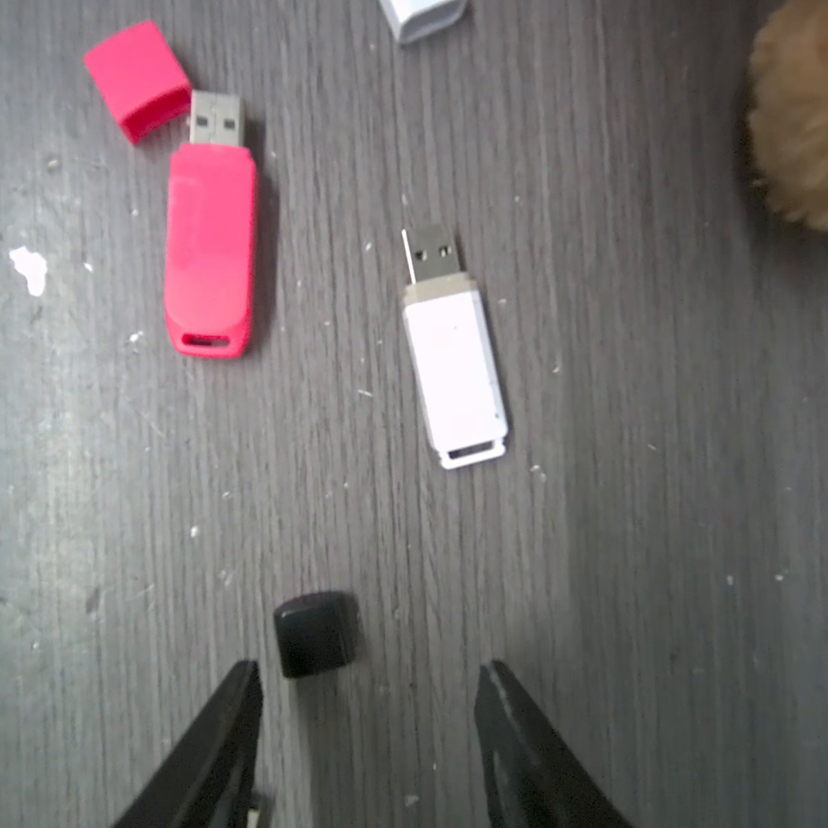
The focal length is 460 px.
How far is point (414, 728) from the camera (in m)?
0.11
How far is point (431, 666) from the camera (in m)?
0.12
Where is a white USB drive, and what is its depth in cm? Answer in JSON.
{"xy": [454, 359], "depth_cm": 10.9}
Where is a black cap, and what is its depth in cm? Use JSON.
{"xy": [316, 635], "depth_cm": 10.7}
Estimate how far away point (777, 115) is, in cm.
9.4
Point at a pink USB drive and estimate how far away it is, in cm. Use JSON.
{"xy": [209, 251], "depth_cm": 10.3}
